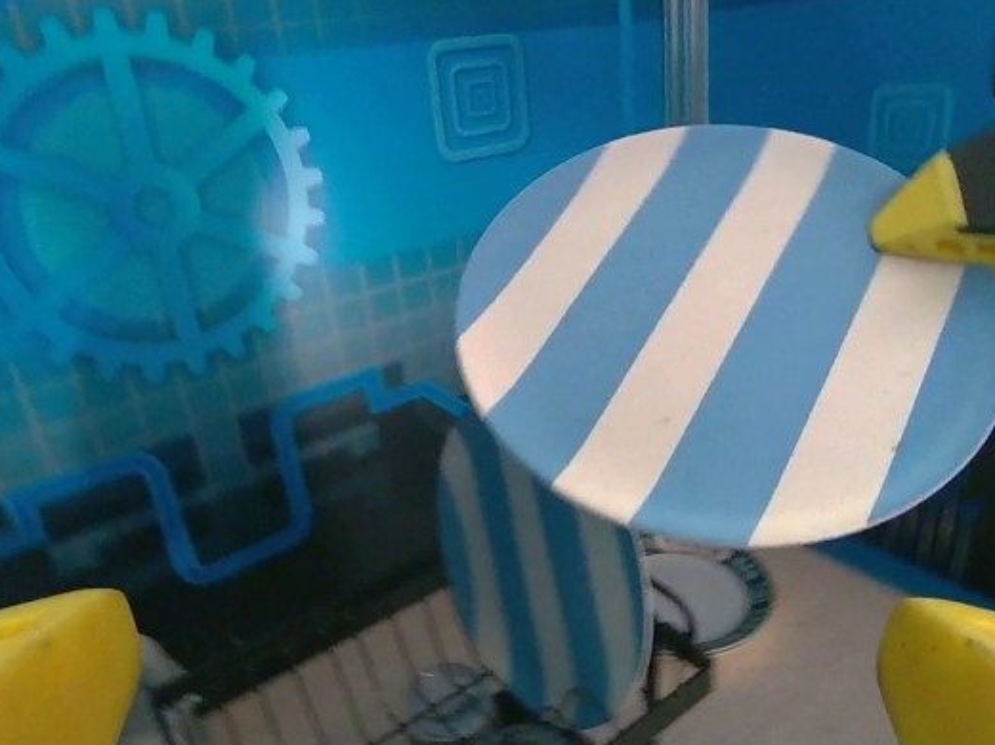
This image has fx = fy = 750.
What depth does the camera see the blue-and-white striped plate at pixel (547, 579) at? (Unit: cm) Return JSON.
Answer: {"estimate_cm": 44.3}
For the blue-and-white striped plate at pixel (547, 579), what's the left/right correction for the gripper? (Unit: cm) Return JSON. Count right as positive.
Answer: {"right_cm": 2.5}
